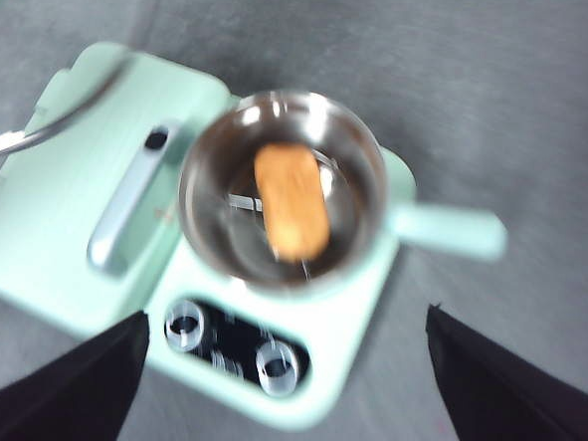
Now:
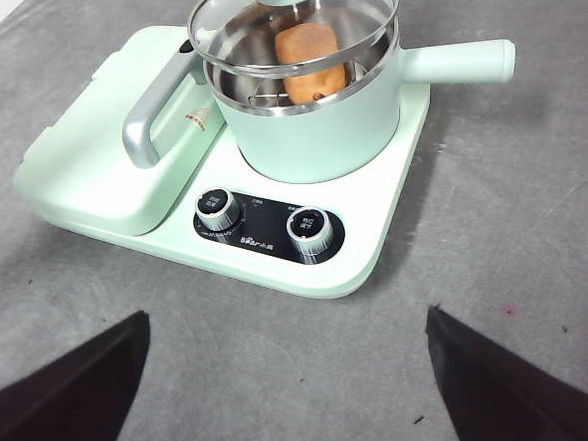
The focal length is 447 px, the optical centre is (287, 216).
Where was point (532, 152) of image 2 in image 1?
[498, 264]
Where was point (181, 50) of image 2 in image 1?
[148, 144]
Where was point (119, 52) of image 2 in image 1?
[69, 71]
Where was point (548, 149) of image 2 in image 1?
[513, 263]
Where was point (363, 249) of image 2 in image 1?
[326, 390]
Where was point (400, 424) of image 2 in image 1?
out of view
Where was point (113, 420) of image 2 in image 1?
on the gripper
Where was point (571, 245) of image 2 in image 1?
hidden
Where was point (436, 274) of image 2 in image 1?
[388, 385]
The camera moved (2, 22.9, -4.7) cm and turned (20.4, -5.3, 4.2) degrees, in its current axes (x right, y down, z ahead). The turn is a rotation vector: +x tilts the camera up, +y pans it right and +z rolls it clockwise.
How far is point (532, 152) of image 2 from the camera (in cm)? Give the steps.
Match in image 1: (498, 264)
Lens distortion: small
Without the rotation = (498, 264) rotated by (-20.4, 5.3, -4.2) degrees = (588, 426)
Disparity in y = 426 − 152 = 274 px
Pixels from centre = 426 − 216 = 210 px
Depth = (focal length × move down − pixels from centre × move ahead) ÷ disparity = (447 × 22.9 − 210 × (-4.7)) ÷ 274 = (10236.3 − (-987)) ÷ 274 = 11223.3 ÷ 274 = 41.0 cm
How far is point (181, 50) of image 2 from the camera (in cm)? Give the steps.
Match in image 1: (148, 144)
Lens distortion: small
Without the rotation = (148, 144) rotated by (-20.4, 5.3, -4.2) degrees = (192, 314)
Disparity in y = 314 − 50 = 264 px
Pixels from centre = 314 − 216 = 98 px
Depth = (focal length × move down − pixels from centre × move ahead) ÷ disparity = (447 × 22.9 − 98 × (-4.7)) ÷ 264 = (10236.3 − (-460.6)) ÷ 264 = 10696.9 ÷ 264 = 40.5 cm
